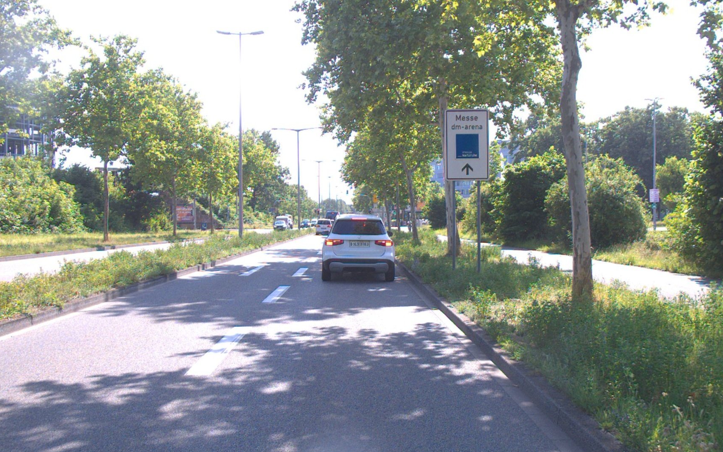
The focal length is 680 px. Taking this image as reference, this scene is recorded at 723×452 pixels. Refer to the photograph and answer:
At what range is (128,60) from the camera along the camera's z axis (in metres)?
38.6

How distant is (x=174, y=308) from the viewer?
1185 centimetres

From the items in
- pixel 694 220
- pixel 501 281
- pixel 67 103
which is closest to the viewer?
pixel 501 281

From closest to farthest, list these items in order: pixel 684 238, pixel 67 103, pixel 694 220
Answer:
pixel 694 220
pixel 684 238
pixel 67 103

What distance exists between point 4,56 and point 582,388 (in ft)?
80.5

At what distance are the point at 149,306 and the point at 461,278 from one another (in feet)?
18.7

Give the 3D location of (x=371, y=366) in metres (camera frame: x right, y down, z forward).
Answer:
(0.10, 1.39, 7.06)

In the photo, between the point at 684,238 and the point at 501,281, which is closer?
the point at 501,281

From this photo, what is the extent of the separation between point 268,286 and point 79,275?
161 inches

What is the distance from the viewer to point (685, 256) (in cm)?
2023

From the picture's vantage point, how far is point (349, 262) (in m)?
16.1

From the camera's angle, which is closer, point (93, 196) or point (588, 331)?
point (588, 331)

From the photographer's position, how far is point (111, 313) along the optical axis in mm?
11178

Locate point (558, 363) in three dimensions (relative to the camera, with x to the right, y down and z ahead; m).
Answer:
(1.77, 1.18, 6.15)

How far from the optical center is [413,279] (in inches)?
687

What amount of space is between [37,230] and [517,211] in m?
36.8

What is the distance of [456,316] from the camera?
10.4 meters

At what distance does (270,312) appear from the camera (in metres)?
11.2

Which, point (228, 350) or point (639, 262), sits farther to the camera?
point (639, 262)

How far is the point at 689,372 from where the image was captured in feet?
19.1

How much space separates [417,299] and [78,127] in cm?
2988

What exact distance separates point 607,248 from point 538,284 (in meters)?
18.1

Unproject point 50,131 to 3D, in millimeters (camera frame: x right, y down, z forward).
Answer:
(-16583, -4801, 36366)
